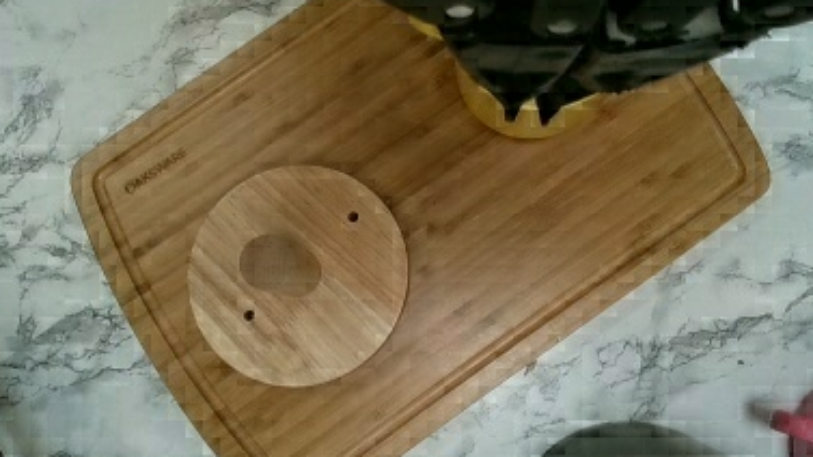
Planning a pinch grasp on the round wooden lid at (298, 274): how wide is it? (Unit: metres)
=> 0.140 metres
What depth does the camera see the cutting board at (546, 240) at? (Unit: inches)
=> 17.6 inches
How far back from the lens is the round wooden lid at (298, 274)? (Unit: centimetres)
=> 37.7 centimetres
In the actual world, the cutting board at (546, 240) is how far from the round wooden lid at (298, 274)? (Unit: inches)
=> 6.7 inches
